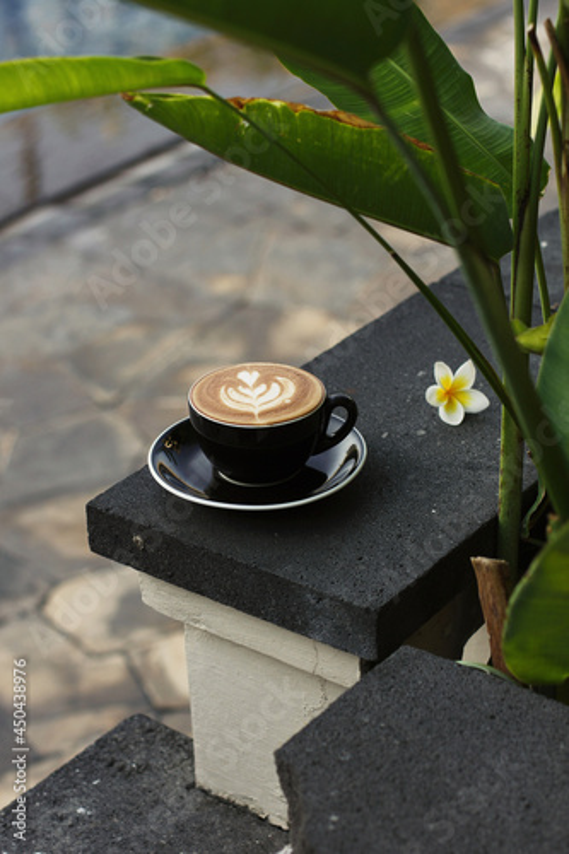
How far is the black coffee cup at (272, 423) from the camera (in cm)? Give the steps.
Endpoints: (188, 417), (357, 417)
True size ≈ 12.5 cm
Size in pixels = 357 - 188 = 169 px
Focal length ≈ 2060 px
Depth = focal length · true size / size in pixels = 2060 · 12.5 / 169 = 152.4 cm
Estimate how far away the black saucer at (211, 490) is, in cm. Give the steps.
Endpoints: (146, 460), (360, 472)
True size ≈ 16.1 cm
Size in pixels = √((360 - 146)² + (472 - 460)²) = 214 px
Depth = focal length · true size / size in pixels = 2060 · 16.1 / 214 = 155.0 cm
